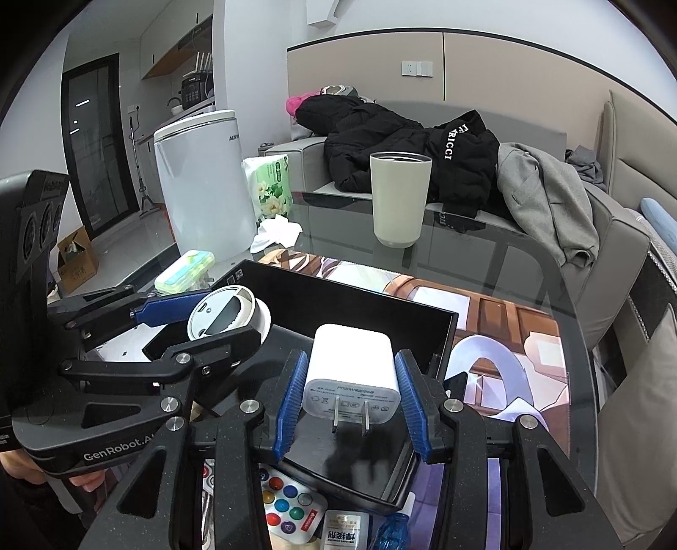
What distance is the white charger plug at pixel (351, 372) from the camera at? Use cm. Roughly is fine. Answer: 10
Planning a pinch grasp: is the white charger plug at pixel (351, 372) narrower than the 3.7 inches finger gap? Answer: Yes
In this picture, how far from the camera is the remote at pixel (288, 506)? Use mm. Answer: 112
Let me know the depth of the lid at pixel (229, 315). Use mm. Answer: 145
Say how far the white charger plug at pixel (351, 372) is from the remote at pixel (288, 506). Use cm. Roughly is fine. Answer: 10
